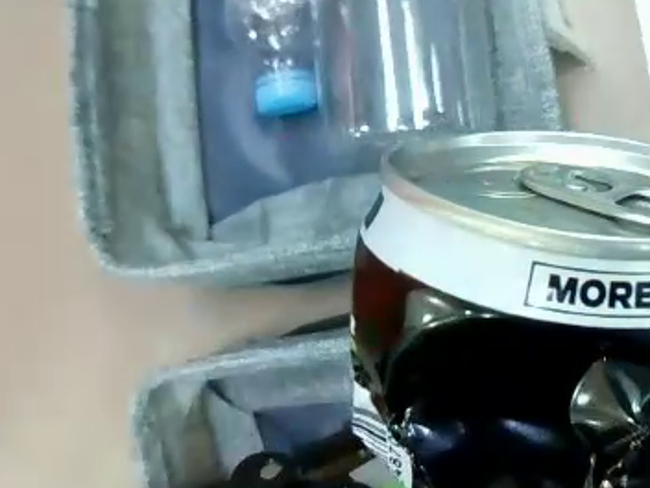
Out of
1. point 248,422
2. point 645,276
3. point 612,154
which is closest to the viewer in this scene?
point 645,276

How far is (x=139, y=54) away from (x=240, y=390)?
7.75 inches

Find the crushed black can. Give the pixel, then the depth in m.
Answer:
[551,363], 0.095 m

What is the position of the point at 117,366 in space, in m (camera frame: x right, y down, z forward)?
(-0.139, 0.080, 0.425)

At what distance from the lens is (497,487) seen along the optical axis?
99 mm

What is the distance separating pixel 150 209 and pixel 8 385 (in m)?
0.222

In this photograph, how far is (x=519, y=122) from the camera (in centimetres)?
26.9

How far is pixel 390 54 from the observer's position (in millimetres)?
320

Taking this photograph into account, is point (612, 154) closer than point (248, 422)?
Yes

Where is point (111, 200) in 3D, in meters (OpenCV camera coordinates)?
(-0.107, -0.021, 0.324)

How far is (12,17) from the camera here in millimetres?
462

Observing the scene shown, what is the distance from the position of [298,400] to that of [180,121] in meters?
0.172

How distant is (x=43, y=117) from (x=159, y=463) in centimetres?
26.2

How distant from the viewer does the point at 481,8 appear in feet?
1.002

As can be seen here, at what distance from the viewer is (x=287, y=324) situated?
1.256ft

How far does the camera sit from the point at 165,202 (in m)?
0.370

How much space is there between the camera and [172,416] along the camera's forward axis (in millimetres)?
343

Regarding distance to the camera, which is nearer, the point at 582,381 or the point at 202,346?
the point at 582,381
